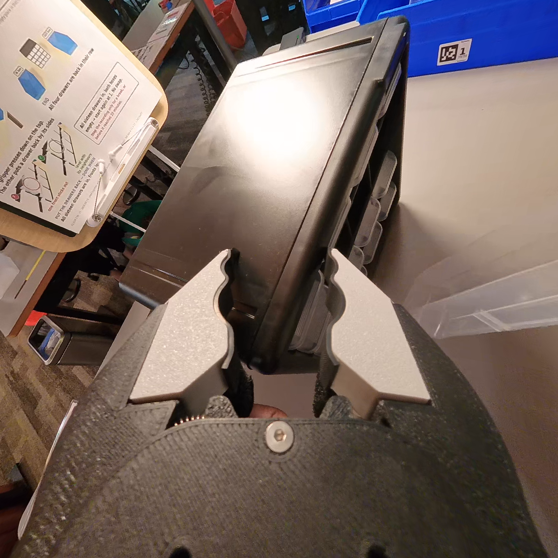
Pixel (203, 349) has a depth from the camera of 7.5 cm.
The range from the camera to the black cabinet at pixel (256, 181) is 16.5 cm.
The distance between the lens and pixel (235, 194) is 16.9 cm.
In camera coordinates, pixel (392, 281) has a depth of 31.3 cm.
Going straight from the black cabinet at pixel (256, 181) to pixel (399, 403) covers 15.3 cm.
The distance between the camera and pixel (301, 521) comes out to 4.0 cm.
Measured point to point, pixel (235, 194) and pixel (203, 349) are 12.6 cm apart.
